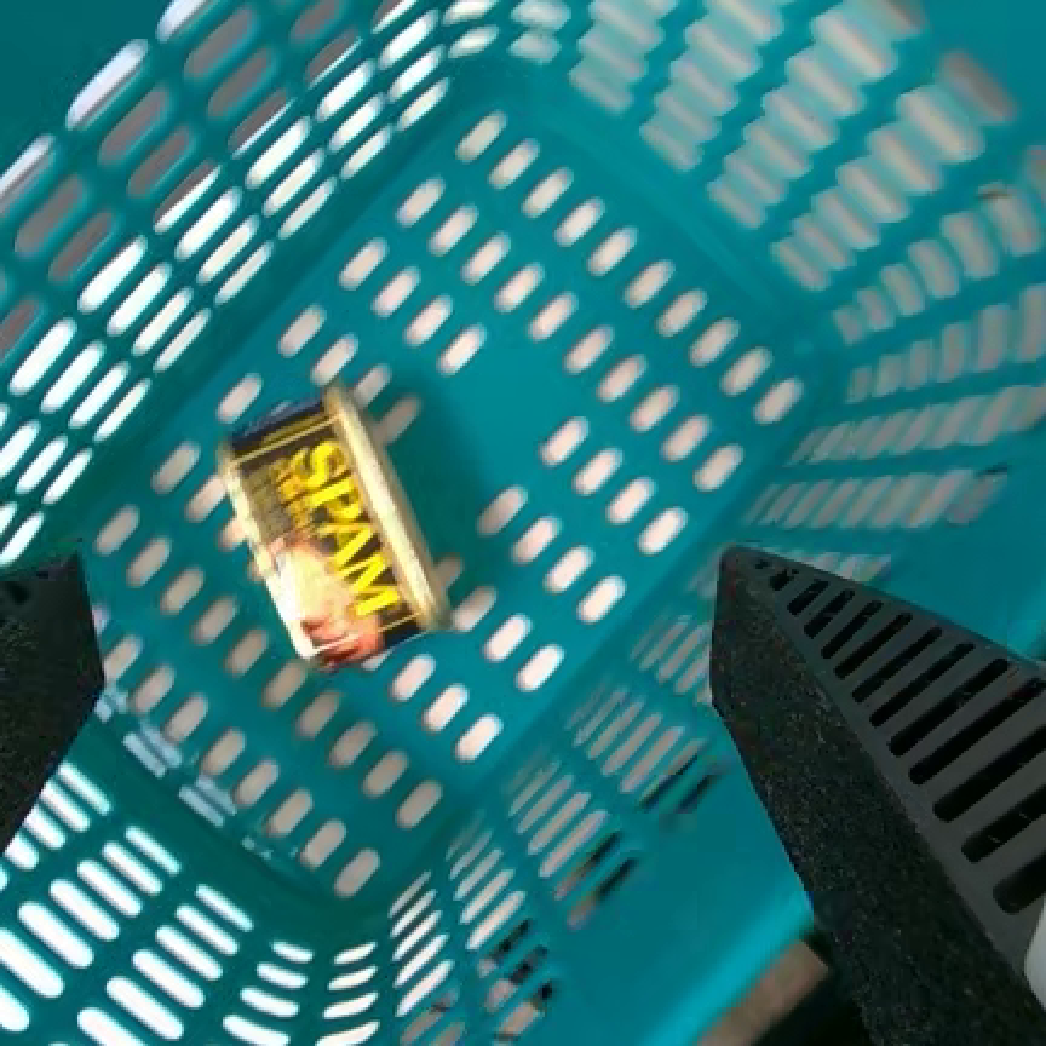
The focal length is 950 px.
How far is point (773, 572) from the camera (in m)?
0.11
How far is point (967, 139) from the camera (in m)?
0.26
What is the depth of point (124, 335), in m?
0.32
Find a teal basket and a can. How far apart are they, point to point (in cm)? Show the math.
Teal basket: at (638, 727), depth ~ 30.3 cm
Can: at (337, 524), depth ~ 32.7 cm
Gap in the image plane ~ 11.9 cm
Depth gap = 32.7 - 30.3 = 2.4 cm
Total distance = sqrt(gap in the image plane**2 + depth gap**2) = sqrt(11.9**2 + 2.4**2) = 12.1 cm
